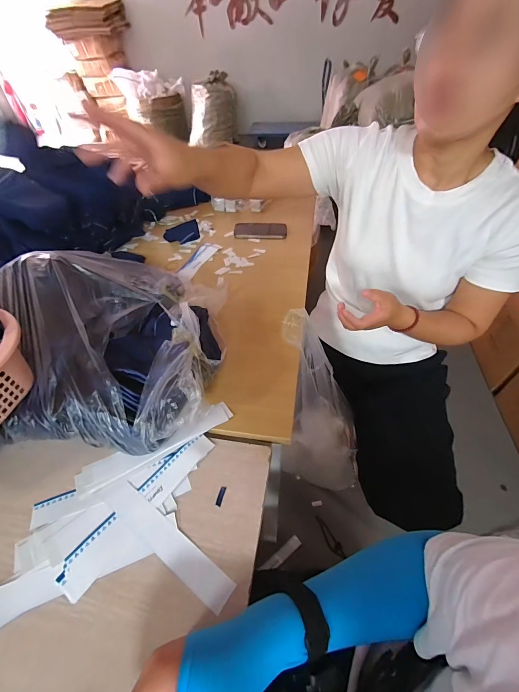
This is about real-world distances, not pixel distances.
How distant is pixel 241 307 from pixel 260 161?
0.907 feet

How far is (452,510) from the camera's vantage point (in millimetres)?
644

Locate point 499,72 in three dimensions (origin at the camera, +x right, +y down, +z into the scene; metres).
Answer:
(0.315, -0.359, 0.410)

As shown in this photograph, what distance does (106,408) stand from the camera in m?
0.431

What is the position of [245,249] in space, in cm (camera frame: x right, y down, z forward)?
(-3.9, -26.3, 84.8)

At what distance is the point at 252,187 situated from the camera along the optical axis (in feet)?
1.935

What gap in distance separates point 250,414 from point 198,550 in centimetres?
19.9

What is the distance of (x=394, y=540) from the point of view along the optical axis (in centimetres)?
38.6

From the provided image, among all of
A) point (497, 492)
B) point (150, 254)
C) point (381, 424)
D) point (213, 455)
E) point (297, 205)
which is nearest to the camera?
point (213, 455)

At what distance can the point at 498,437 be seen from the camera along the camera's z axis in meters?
1.226

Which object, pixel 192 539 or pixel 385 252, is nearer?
pixel 192 539

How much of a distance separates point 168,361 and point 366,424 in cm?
56.2

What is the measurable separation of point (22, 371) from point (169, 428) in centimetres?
21.9

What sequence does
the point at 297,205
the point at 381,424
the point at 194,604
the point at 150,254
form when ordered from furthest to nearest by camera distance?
the point at 297,205, the point at 150,254, the point at 381,424, the point at 194,604

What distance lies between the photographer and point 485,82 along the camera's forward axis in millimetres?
419

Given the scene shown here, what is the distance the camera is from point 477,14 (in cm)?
39.7

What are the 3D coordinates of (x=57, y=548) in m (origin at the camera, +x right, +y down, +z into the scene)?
(-0.254, 0.256, 0.388)

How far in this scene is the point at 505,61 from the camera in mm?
404

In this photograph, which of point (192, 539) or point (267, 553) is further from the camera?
point (267, 553)

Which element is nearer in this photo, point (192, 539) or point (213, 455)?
point (192, 539)

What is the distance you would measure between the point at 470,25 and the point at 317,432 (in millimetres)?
673

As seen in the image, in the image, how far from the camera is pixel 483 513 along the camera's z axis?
110.5 cm

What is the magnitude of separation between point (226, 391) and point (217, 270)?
1.223ft
